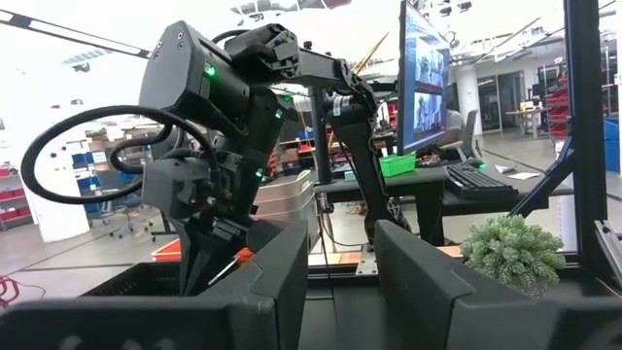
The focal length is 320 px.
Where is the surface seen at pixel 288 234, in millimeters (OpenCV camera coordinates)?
(-7, 16, 90)

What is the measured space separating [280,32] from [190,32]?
101 mm

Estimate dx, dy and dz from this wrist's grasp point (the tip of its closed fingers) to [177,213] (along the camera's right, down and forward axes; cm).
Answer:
(-11.9, 0.9, 14.2)

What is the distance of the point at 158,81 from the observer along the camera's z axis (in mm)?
244

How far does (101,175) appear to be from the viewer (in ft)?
15.798

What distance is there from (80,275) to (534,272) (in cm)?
401.7

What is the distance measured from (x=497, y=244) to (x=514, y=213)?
11.9 centimetres

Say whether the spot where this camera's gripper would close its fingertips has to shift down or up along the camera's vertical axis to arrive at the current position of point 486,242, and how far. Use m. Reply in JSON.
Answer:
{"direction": "down", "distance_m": 0.087}

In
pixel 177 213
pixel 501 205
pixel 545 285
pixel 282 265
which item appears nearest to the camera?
pixel 282 265

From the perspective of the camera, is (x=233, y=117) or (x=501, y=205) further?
(x=501, y=205)

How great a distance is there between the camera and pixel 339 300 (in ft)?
2.062

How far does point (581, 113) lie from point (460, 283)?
0.650m

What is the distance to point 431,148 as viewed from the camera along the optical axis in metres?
1.236

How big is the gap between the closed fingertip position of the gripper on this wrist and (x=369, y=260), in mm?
667

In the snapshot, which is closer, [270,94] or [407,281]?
[407,281]

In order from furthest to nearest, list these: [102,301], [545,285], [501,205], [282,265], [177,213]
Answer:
1. [501,205]
2. [545,285]
3. [177,213]
4. [282,265]
5. [102,301]

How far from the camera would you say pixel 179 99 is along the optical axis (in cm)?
22.8

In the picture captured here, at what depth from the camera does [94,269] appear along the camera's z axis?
3.331 meters

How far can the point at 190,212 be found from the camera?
0.845 feet

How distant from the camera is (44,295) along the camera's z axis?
2912 millimetres

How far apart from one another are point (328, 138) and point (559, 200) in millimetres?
688

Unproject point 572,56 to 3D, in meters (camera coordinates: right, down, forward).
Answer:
(0.439, -0.205, 0.528)

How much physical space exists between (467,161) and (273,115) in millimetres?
1223

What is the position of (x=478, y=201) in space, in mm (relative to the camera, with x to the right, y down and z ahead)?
(479, 69, 910)

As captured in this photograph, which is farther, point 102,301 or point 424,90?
point 424,90

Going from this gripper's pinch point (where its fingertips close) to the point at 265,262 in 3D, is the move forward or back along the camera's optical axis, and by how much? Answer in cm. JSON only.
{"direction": "back", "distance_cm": 3.7}

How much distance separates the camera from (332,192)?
109.7cm
